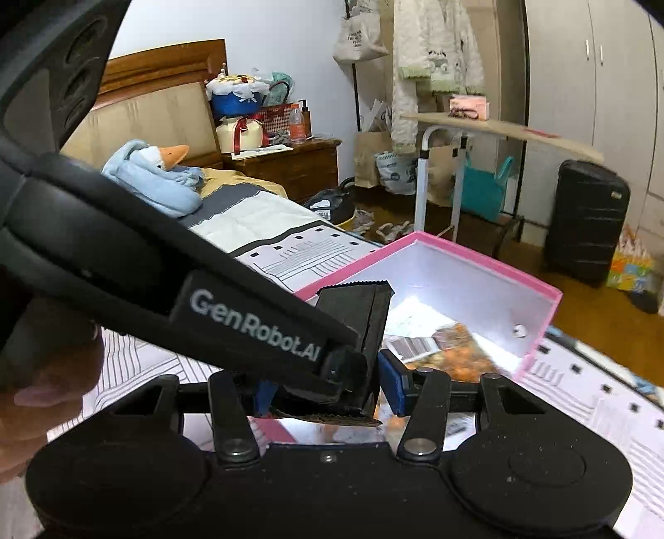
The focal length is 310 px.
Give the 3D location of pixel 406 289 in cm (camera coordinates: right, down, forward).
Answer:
(11.2, 0.0, 43.0)

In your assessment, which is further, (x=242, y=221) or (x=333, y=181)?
(x=333, y=181)

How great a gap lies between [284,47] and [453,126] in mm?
1018

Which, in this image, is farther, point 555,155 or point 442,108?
point 442,108

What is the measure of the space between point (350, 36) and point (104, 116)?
1276mm

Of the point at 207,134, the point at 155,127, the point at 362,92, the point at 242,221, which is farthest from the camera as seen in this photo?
the point at 362,92

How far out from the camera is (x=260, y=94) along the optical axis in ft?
3.461

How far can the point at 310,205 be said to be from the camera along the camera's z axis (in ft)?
3.780

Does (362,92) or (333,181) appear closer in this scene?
(333,181)

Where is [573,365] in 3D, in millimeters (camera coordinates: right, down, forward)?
(320, 99, 300)

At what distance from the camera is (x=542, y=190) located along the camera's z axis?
1.197 meters

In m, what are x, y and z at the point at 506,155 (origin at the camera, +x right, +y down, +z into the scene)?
(0.918, -0.686, 1.289)

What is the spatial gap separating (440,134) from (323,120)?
2.072 feet

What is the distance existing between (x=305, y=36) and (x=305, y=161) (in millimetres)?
797

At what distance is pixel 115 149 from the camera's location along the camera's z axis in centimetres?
84.7

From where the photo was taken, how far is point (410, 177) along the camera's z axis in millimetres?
1478

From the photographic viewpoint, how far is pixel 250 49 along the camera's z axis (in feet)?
3.488

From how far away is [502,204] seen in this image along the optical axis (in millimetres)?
1291

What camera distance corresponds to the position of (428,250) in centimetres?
38.1

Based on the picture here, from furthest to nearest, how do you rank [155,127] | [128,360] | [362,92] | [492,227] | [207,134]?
[362,92] → [492,227] → [207,134] → [155,127] → [128,360]

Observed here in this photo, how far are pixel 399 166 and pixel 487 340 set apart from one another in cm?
131.9

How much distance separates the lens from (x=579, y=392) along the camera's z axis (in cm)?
26.5

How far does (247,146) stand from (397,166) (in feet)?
2.551
